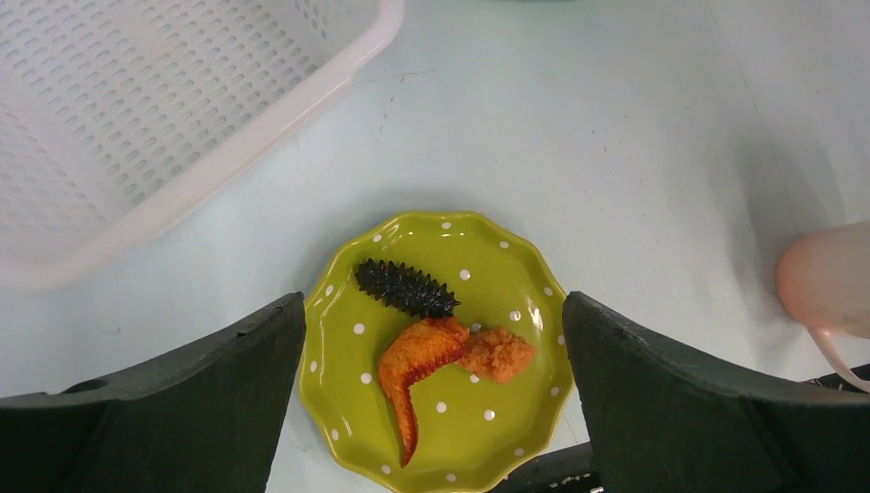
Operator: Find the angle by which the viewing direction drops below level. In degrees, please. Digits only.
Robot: 80
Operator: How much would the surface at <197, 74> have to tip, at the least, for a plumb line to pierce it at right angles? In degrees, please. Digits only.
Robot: 1
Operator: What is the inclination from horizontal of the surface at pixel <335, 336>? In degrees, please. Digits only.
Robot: 4
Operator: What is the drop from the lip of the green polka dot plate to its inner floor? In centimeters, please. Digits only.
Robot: 1.4
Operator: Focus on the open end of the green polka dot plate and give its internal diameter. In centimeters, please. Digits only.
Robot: 18.2
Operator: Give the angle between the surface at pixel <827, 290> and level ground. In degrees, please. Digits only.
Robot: 86
